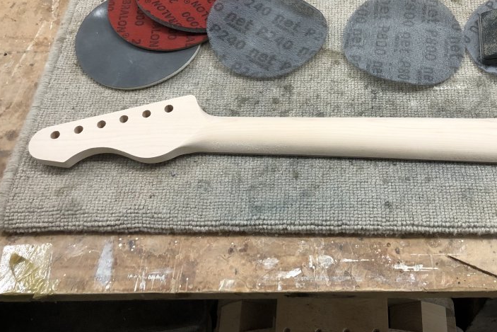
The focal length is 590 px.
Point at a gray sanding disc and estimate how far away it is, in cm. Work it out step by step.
Pixel: (122, 56)
Edges: (75, 39), (174, 73)
Span in pixels = √((174 − 75)² + (73 − 39)²) = 105 px
True span ≈ 12.9 cm
Distance = focal length × true span / span in pixels = 590 × 12.9 / 105 = 72.5 cm
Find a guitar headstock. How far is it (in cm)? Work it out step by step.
Pixel: (122, 134)
Edges: (29, 149), (210, 117)
Span in pixels = √((210 − 29)² + (149 − 117)²) = 184 px
True span ≈ 20.3 cm
Distance = focal length × true span / span in pixels = 590 × 20.3 / 184 = 65.1 cm
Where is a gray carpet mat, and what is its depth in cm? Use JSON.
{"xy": [339, 180], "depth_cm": 64.8}
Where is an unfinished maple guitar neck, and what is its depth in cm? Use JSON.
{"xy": [342, 138], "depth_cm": 64.6}
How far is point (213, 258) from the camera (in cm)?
61.8
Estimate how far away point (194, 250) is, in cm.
62.3
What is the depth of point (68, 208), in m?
0.637
